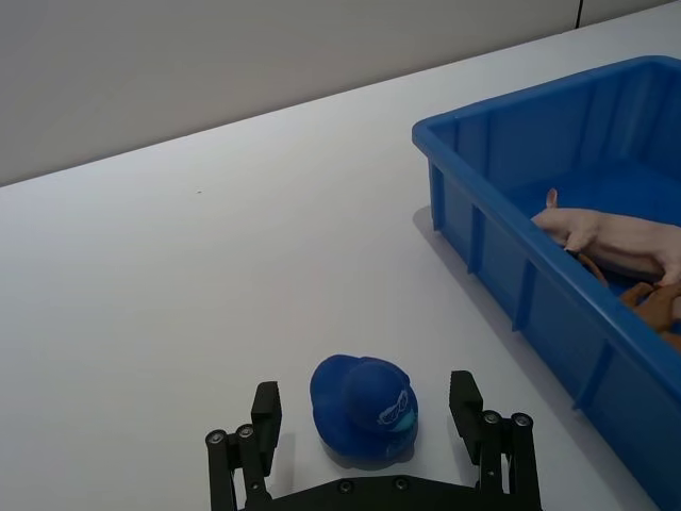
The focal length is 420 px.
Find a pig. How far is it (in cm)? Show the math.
Location: (640, 249)
Endpoints: (601, 267), (617, 215)
Size in the image = sqrt((617 - 601)^2 + (267 - 215)^2) = 54 px
True size ≈ 2.8 cm
Distance = focal length * true size / size in the image = 420 * 2.8 / 54 = 21.8 cm
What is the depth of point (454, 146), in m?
0.250
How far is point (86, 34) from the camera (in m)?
0.388
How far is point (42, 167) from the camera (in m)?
0.443
